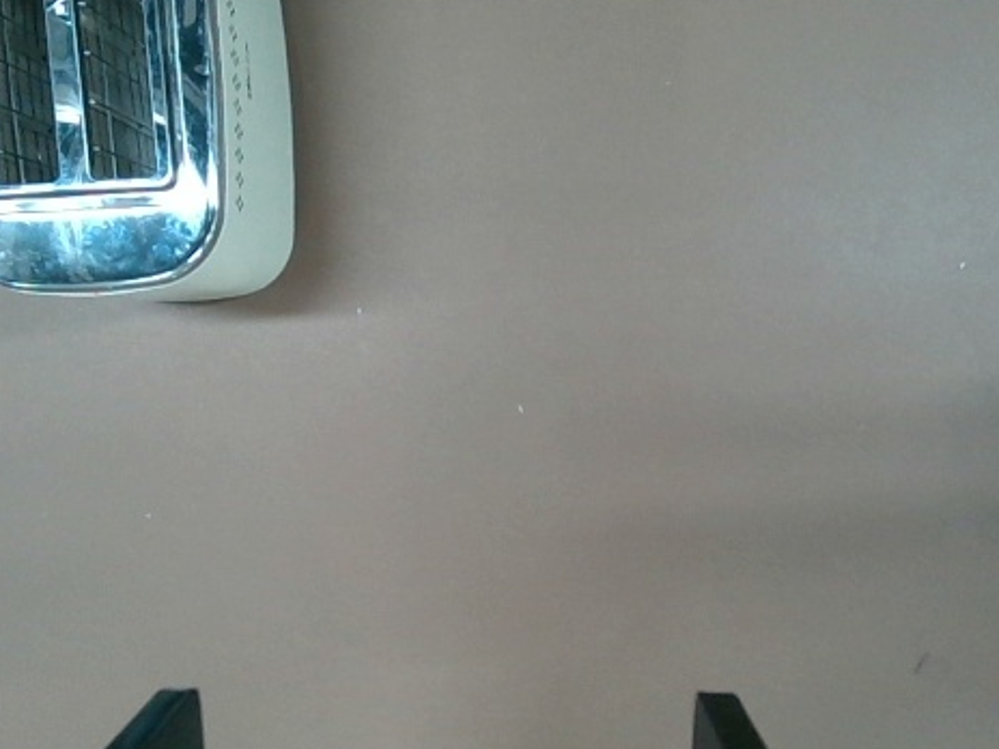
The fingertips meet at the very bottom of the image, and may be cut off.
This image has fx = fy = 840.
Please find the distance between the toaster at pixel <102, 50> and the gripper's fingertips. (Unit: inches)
around 17.7 in
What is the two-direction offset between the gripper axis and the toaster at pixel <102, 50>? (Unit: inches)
left by 8.2 in; up by 9.6 in
